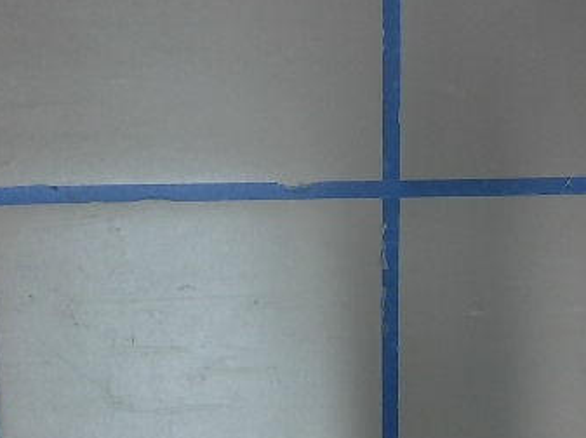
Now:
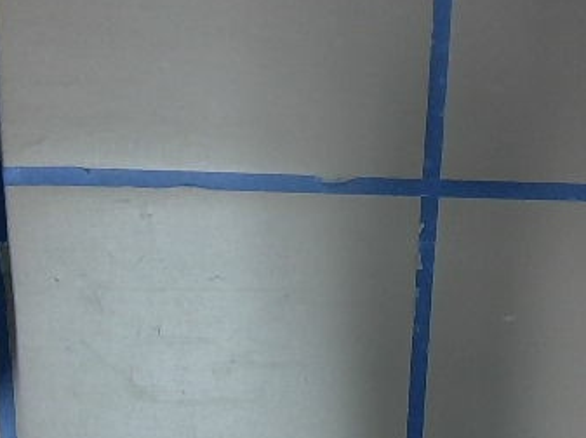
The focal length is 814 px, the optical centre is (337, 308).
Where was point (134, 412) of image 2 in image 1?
[113, 423]
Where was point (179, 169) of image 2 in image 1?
[145, 182]
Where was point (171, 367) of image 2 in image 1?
[147, 377]
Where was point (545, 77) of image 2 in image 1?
[496, 75]
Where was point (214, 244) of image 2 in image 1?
[183, 254]
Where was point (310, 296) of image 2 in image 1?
[279, 300]
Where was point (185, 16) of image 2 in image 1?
[142, 34]
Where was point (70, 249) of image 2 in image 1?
[42, 265]
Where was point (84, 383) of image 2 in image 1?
[63, 396]
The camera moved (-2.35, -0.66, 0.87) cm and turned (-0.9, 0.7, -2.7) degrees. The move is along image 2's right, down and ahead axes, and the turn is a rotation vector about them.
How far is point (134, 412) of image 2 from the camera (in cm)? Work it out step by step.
Match in image 1: (113, 423)
Lens distortion: small
Corrected for the turn = (113, 423) rotated by (0.9, -0.7, 2.7) degrees = (98, 399)
Shift in x = 98 − 134 = -36 px
Pixels from centre = 98 − 337 = -239 px
Depth = (focal length × move right − pixels from centre × move ahead) / shift = (814 × (-2.35) − (-239) × 0.87) / (-36) = (-1912.9 − (-207.93)) / (-36) = -1704.97 / (-36) = 47.4 cm
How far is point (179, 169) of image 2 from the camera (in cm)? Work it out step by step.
Match in image 1: (145, 182)
Lens distortion: small
Corrected for the turn = (145, 182) rotated by (0.9, -0.7, 2.7) degrees = (140, 159)
Shift in x = 140 − 179 = -39 px
Pixels from centre = 140 − 337 = -197 px
Depth = (focal length × move right − pixels from centre × move ahead) / shift = (814 × (-2.35) − (-197) × 0.87) / (-39) = (-1912.9 − (-171.39)) / (-39) = -1741.51 / (-39) = 44.7 cm
